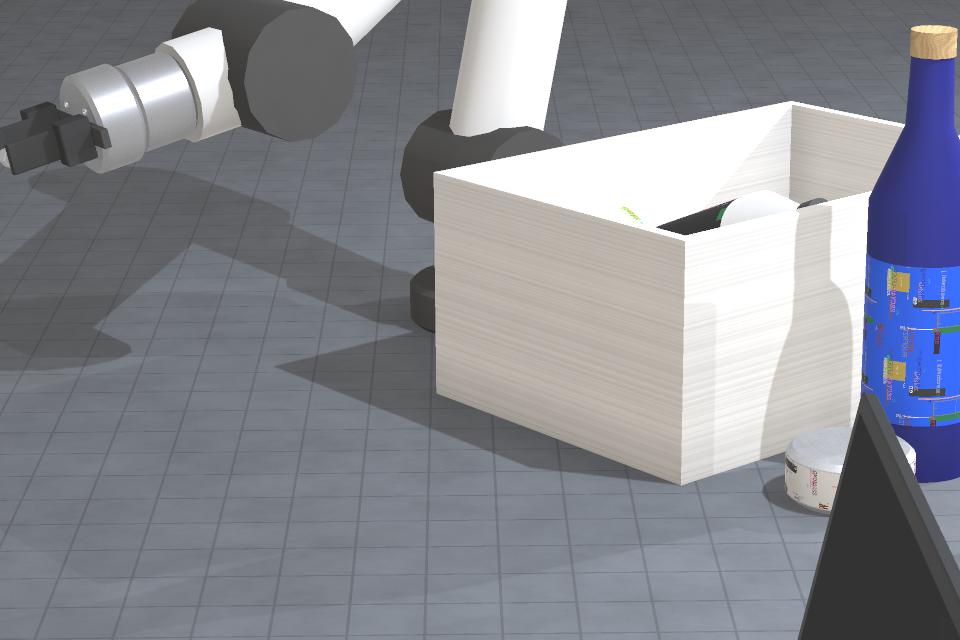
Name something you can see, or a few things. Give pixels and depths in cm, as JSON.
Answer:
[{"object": "bottle", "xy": [919, 267], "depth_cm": 162.0}]

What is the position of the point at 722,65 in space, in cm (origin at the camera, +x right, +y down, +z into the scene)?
(30.2, -31.7, 307.7)

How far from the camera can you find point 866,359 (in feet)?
5.47

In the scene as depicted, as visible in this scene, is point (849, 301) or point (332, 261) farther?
point (332, 261)

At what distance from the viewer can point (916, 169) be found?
1615 mm

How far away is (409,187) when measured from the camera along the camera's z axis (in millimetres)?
2011

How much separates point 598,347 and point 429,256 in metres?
0.55

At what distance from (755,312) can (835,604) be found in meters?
0.49

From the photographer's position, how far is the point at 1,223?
2348mm

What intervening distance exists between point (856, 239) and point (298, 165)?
0.96 metres

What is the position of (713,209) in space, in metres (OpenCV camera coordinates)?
(0.174, -0.082, 1.838)

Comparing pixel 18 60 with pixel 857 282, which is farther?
pixel 18 60

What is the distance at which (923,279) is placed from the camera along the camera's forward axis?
5.320ft

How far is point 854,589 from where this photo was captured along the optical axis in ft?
3.84

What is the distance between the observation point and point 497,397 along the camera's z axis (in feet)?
5.89

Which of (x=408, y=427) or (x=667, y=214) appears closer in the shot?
(x=408, y=427)

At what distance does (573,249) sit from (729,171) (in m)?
0.33

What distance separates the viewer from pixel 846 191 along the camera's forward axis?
199.6cm
